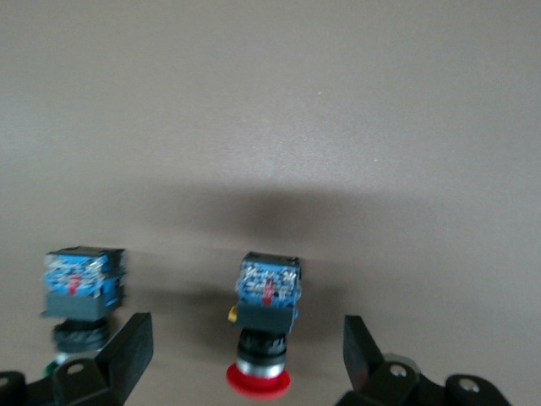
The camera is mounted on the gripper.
**Question:** Quick one: the spot at (x=124, y=268) or the red button seen at (x=265, y=318), which is farther out from the camera?
**Answer:** The spot at (x=124, y=268).

**Question:** What distance is there between the spot at (x=359, y=264) and the red button seen at (x=265, y=318)?
**Answer:** 0.069 metres.

**Question:** Distance of the spot at (x=409, y=323) relative to the spot at (x=330, y=22)?
**Answer:** 0.195 metres.

**Question:** please estimate depth for the spot at (x=409, y=323)
**Answer:** 0.208 metres.

**Question:** Find the real distance, not the image one, between the spot at (x=478, y=98) and the spot at (x=166, y=150).
**Answer:** 0.196 metres.

